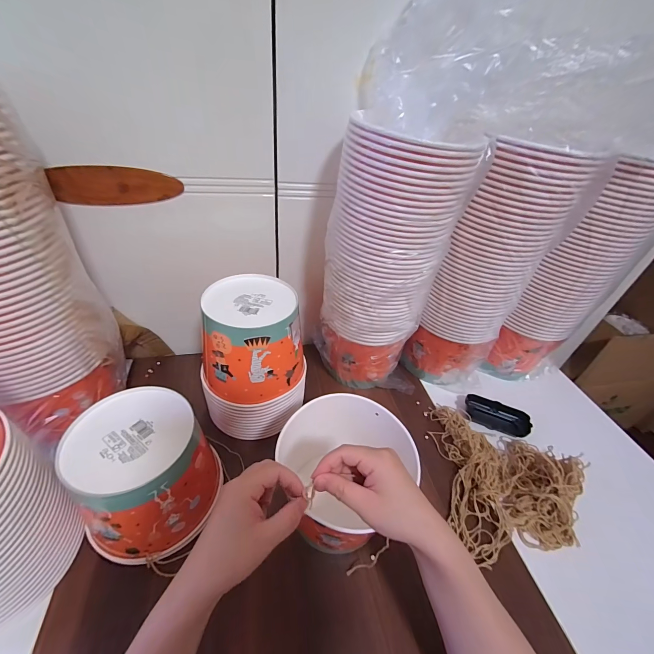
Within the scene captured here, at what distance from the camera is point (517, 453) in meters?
0.502

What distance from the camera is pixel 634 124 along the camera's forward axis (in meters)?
0.358

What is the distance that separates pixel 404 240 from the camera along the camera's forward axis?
1.272ft

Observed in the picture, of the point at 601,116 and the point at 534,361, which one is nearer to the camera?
the point at 601,116

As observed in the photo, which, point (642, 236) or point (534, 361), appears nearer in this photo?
point (642, 236)

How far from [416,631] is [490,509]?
0.623ft

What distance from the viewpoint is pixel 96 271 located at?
1.646 feet

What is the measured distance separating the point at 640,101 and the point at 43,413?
769mm

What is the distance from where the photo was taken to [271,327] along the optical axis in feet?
1.323

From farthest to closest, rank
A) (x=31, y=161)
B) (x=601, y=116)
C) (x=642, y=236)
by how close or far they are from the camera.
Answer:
(x=642, y=236) → (x=601, y=116) → (x=31, y=161)

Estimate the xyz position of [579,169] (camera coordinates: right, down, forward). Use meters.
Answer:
(0.283, -0.176, 0.348)

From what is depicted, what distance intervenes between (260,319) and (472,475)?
1.301 feet

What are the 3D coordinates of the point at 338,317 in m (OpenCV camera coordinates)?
(0.019, -0.015, 0.495)

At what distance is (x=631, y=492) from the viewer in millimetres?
576

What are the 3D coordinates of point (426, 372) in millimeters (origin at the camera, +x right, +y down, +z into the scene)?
(198, 90, 614)

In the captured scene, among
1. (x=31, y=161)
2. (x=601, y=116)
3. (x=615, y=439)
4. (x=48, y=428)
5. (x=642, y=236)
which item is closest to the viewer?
(x=31, y=161)

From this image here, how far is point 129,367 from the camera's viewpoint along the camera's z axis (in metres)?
0.592

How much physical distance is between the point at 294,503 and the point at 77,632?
28.4 cm

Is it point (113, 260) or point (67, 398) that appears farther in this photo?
point (113, 260)

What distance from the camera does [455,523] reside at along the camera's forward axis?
431mm

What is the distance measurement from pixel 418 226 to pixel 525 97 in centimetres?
17.4

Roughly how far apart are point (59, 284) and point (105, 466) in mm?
208

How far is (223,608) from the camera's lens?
344 mm
